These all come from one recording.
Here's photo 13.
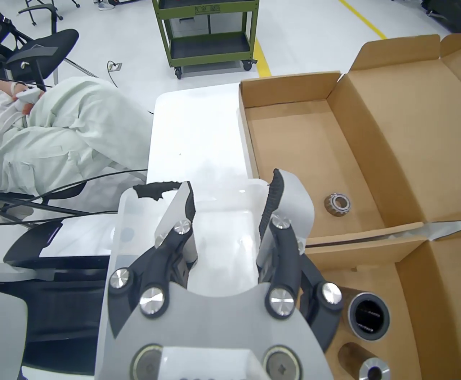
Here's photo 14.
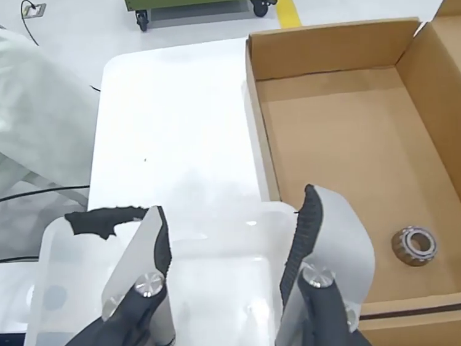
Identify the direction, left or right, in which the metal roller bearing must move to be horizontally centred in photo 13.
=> left
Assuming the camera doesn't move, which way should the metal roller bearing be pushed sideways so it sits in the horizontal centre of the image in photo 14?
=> left
